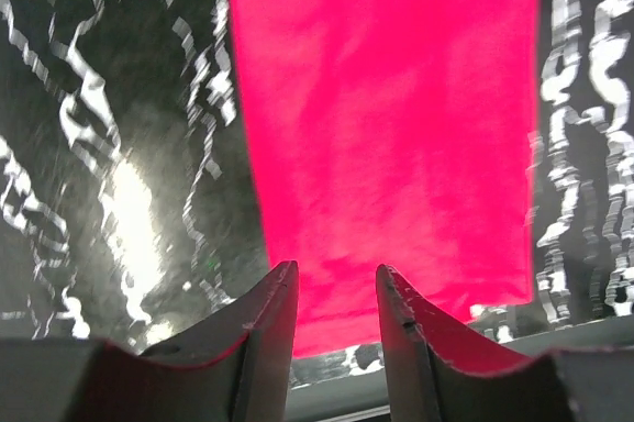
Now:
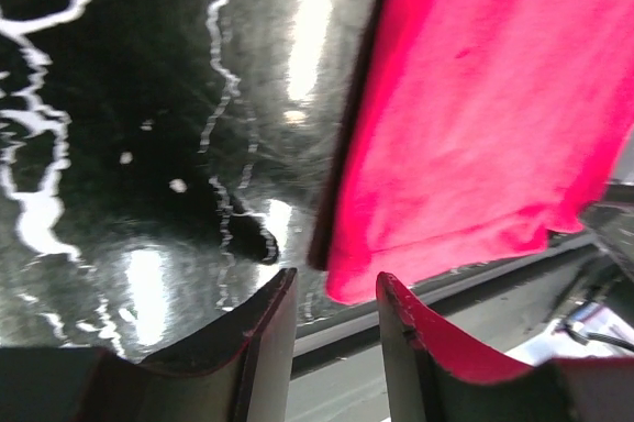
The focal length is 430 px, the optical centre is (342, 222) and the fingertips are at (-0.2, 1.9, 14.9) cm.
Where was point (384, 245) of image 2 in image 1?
[311, 316]
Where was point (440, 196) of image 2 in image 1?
[347, 284]
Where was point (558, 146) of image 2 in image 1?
[447, 242]
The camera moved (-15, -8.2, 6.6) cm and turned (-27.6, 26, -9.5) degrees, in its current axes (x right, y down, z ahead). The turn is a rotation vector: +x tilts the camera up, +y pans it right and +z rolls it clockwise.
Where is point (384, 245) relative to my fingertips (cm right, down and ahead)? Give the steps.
Same point in image 1: (311, 316)
Lens distortion: small
With the camera's turn undone = (311, 316) rotated by (27.6, -26, 9.5) degrees = (87, 73)
Disparity in x = 87 - 384 = -297 px
Pixels from centre = 87 - 342 = -255 px
Depth = (focal length × move right - pixels from centre × move ahead) / disparity = (430 × (-15) - (-255) × 6.6) / (-297) = (-6450 - (-1683)) / (-297) = -4767 / (-297) = 16.1 cm
Right of the camera = (x - centre x) × depth / focal length = (384 - 342) × 16.1 / 430 = 1.6 cm
Down from the camera = (y - centre y) × depth / focal length = (245 - 222) × 16.1 / 430 = 0.9 cm
Offset = (right, down, depth) - fingertips = (1.6, 0.9, 16.1) - (-0.2, 1.9, 14.9) = (1.8, -1.0, 1.2) cm
If I closed now, would that point be between the fingertips? no
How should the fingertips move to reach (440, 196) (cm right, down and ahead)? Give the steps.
Same point in image 1: (347, 284)
Lens distortion: small
With the camera's turn undone = (347, 284) rotated by (27.6, -26, 9.5) degrees = (137, 43)
Disparity in x = 137 - 440 = -303 px
Pixels from centre = 137 - 342 = -205 px
Depth = (focal length × move right - pixels from centre × move ahead) / disparity = (430 × (-15) - (-205) × 6.6) / (-303) = (-6450 - (-1353)) / (-303) = -5097 / (-303) = 16.8 cm
Right of the camera = (x - centre x) × depth / focal length = (440 - 342) × 16.8 / 430 = 3.8 cm
Down from the camera = (y - centre y) × depth / focal length = (196 - 222) × 16.8 / 430 = -1.0 cm
Offset = (right, down, depth) - fingertips = (3.8, -1.0, 16.8) - (-0.2, 1.9, 14.9) = (4.0, -2.9, 1.9) cm
If I closed now, would that point be between the fingertips? no
